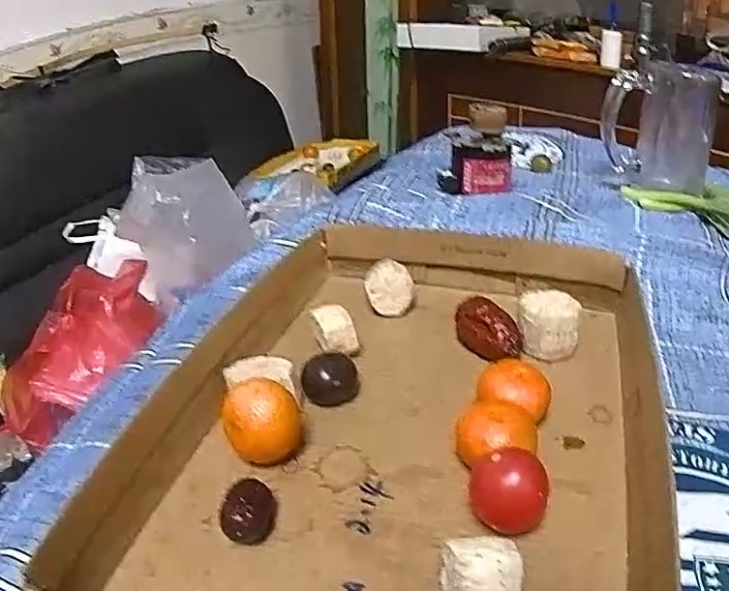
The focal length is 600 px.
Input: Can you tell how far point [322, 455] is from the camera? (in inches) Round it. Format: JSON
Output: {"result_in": 10}
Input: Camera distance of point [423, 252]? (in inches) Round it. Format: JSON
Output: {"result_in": 15}
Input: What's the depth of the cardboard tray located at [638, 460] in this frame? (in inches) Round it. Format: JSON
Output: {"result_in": 9}
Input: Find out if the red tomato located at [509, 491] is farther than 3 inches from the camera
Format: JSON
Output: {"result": true}
